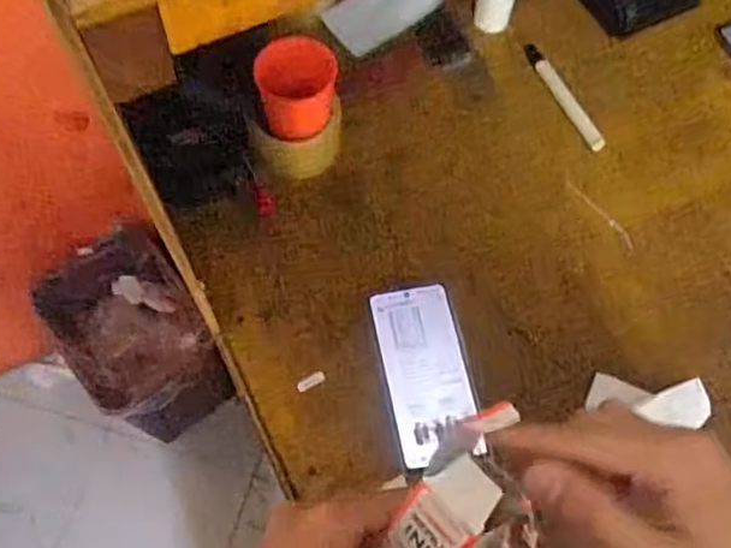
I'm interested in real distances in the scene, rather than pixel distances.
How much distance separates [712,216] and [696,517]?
51.4 cm

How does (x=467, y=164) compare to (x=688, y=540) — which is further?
(x=467, y=164)

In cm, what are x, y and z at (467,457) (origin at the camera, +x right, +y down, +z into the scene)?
(4.9, 8.8, 36.6)

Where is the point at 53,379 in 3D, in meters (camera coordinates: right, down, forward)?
(-0.623, 0.210, 1.493)

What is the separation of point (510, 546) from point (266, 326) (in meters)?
0.276

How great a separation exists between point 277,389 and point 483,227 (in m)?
0.261

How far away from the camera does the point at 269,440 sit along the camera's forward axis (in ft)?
2.108

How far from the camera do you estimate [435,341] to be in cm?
68.3

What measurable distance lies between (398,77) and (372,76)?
0.029 metres

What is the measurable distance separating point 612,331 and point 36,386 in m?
1.185

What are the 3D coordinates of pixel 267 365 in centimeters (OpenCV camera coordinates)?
(-8.7, 8.2, 67.2)

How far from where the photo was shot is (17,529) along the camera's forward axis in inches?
55.64

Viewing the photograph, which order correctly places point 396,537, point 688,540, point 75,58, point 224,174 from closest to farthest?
point 688,540 → point 75,58 → point 396,537 → point 224,174

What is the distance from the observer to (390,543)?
15.45 inches

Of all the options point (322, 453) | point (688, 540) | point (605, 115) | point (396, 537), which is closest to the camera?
point (688, 540)

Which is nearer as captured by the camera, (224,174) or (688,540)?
(688,540)

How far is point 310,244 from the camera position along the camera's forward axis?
0.730 meters

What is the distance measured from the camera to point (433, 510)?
37.2 centimetres

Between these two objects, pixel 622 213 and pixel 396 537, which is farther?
pixel 622 213

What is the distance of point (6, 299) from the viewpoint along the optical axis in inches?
59.23

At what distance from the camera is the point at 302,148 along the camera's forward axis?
0.713m

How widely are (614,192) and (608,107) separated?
104 millimetres

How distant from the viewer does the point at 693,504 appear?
30.6 centimetres
